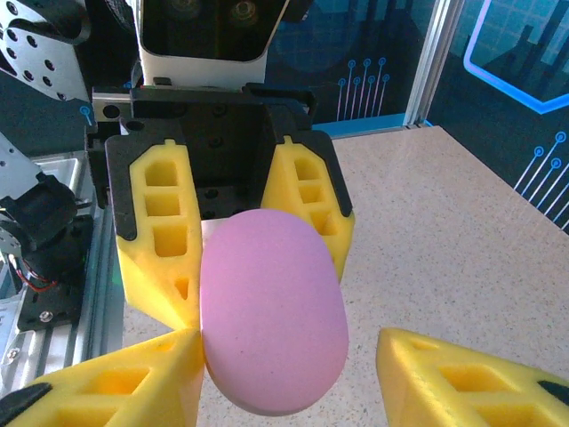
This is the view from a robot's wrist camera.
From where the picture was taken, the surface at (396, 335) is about 0.083 meters away.
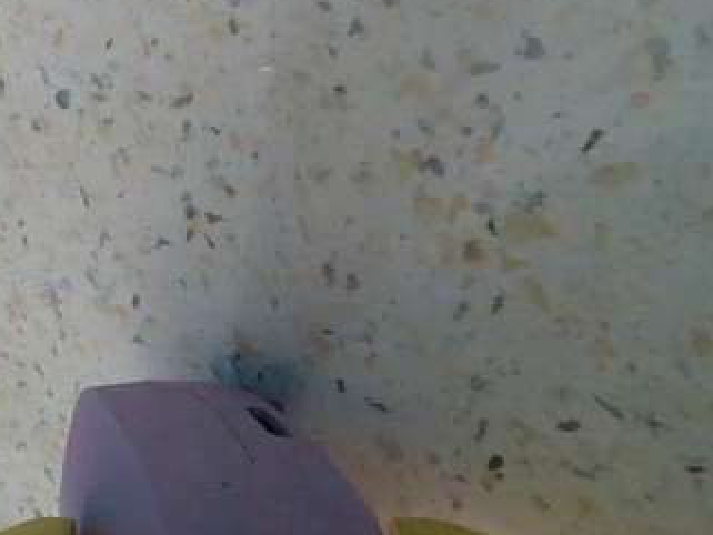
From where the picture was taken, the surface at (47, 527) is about 0.083 meters away.
